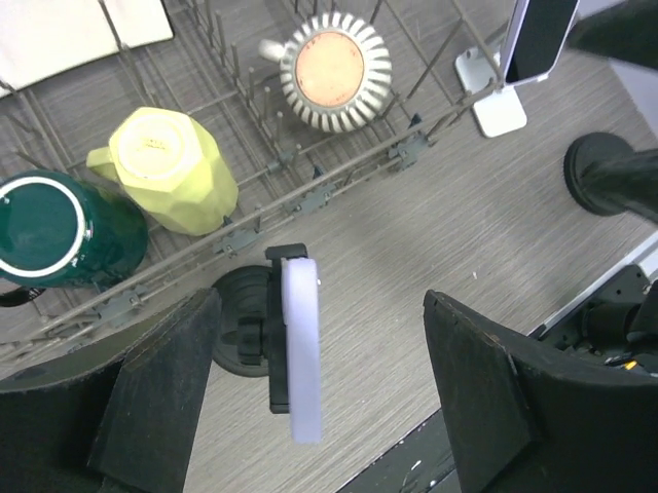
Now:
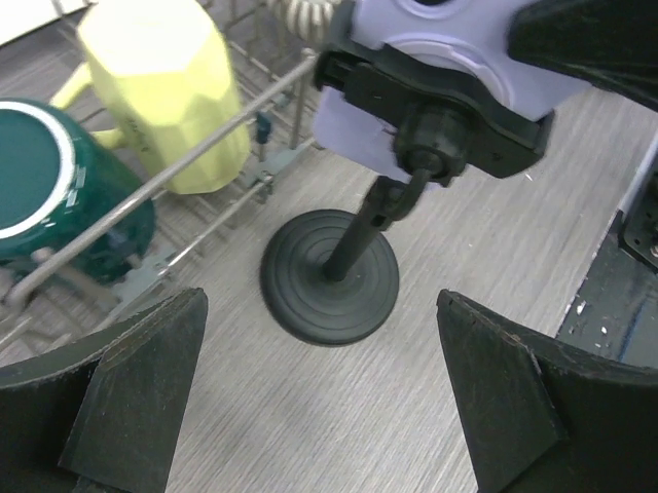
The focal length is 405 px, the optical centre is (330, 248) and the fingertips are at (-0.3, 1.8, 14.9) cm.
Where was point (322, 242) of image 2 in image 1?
[251, 298]
